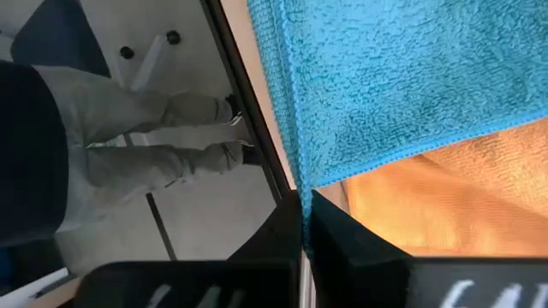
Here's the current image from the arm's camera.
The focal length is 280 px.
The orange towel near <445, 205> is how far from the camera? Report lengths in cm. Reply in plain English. That's 20.1 cm.
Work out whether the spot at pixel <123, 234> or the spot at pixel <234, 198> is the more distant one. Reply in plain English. Looks like the spot at pixel <123, 234>.
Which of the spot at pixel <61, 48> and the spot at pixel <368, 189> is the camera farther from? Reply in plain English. The spot at pixel <61, 48> is further.
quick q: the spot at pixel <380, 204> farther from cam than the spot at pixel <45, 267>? no
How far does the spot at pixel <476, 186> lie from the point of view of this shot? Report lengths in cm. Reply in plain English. The camera is 18.9 cm from the spot at pixel <476, 186>.
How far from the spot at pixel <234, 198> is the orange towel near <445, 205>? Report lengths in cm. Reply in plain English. Straight line: 118.6 cm.
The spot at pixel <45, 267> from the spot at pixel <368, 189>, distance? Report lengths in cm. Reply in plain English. I'd say 284.8 cm.
